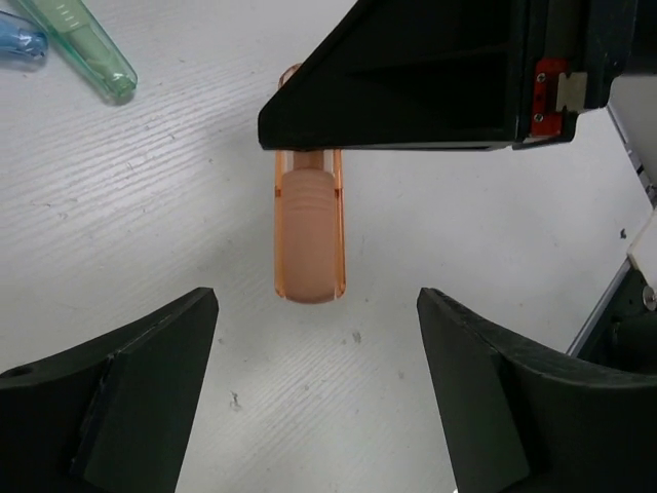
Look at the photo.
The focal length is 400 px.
(1) For the blue marker at [24, 40] to stay on its side of the gripper but get farther away, must it move left or right in the camera's view?
Solution: Left.
(2) Would a small rightward shift of the gripper, as seen by the wrist camera, take it away from or toward the green marker at [67, 20]?
Solution: Away from.
(3) Should the gripper head left in the camera's view if it wants to get sideways closer to the green marker at [67, 20]?
Solution: Yes.
